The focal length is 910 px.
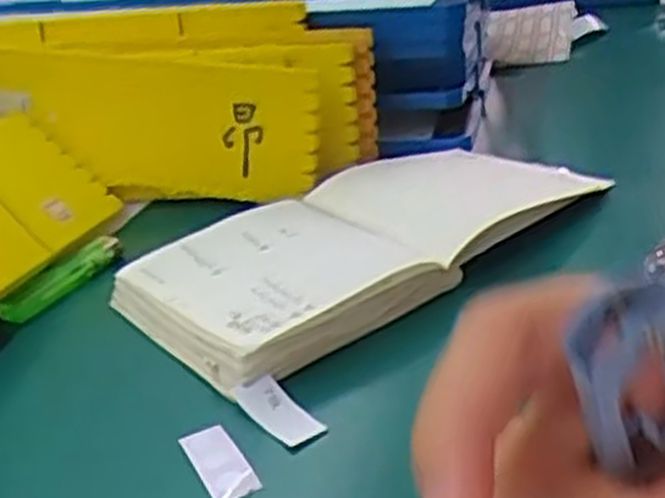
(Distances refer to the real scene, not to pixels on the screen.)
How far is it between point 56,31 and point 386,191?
0.264 m

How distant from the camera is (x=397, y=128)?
0.619 meters

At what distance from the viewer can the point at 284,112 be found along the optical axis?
1.793 ft

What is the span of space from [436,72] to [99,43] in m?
0.214

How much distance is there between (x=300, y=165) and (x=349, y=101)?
5.1 centimetres

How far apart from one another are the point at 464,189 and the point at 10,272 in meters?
0.251

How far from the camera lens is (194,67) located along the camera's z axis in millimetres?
565

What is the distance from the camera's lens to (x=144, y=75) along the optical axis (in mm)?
568

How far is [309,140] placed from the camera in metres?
0.548

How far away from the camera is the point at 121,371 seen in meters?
0.447

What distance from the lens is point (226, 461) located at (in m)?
0.351

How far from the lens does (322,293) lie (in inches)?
16.20

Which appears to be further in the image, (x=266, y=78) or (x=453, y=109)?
(x=453, y=109)

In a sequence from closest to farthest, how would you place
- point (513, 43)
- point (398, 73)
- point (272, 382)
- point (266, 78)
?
point (272, 382)
point (266, 78)
point (398, 73)
point (513, 43)

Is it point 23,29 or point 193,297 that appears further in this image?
point 23,29

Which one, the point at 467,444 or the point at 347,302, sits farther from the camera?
the point at 347,302

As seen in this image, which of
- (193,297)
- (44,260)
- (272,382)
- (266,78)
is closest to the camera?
(272,382)

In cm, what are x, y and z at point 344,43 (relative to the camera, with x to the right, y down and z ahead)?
(0.8, -12.2, 56.6)

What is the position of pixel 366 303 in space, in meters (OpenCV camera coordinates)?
(0.016, 0.025, 0.414)

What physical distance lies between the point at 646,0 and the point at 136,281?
56.6cm

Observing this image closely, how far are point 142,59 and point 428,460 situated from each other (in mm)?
484

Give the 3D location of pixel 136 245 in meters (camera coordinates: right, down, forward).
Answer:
(-0.114, 0.000, 0.542)

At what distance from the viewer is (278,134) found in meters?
0.549
